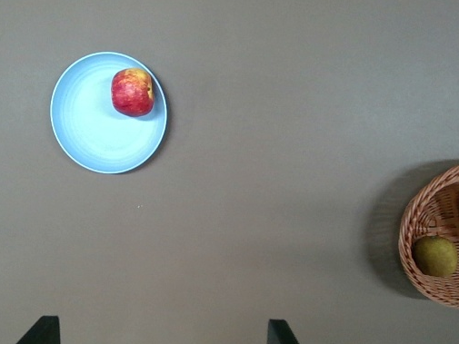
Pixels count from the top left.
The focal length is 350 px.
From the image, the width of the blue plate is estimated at 199 mm.
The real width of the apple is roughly 62 mm.
